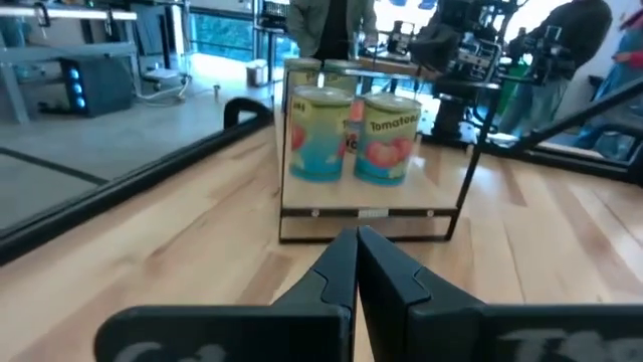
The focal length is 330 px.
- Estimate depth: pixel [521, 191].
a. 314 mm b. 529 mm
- b
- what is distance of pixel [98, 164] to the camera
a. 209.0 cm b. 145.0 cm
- a
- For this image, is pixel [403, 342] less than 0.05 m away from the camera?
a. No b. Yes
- a
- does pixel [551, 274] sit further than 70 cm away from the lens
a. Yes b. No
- b
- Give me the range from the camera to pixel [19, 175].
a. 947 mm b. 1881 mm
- b
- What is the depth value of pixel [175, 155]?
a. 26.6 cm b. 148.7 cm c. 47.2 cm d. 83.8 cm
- c
